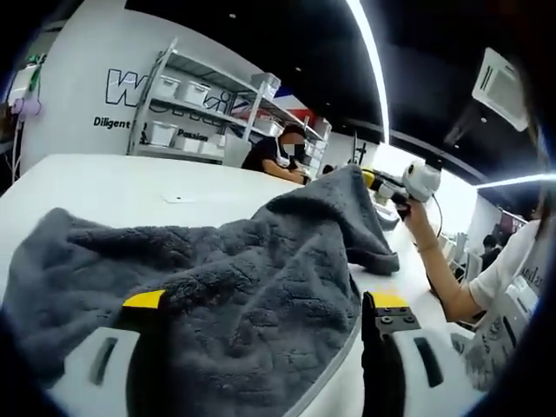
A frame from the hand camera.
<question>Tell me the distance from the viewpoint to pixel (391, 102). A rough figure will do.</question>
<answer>Pixel (391, 102) is at a depth of 113 in.</answer>
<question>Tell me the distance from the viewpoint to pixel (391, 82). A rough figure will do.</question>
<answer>Pixel (391, 82) is at a depth of 86 in.</answer>
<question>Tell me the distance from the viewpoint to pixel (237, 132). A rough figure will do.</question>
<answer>Pixel (237, 132) is at a depth of 122 in.</answer>
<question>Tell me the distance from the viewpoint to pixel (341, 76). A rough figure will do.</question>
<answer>Pixel (341, 76) is at a depth of 102 in.</answer>
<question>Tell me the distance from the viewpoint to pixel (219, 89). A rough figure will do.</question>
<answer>Pixel (219, 89) is at a depth of 95 in.</answer>
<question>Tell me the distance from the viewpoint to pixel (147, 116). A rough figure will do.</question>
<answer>Pixel (147, 116) is at a depth of 70 in.</answer>
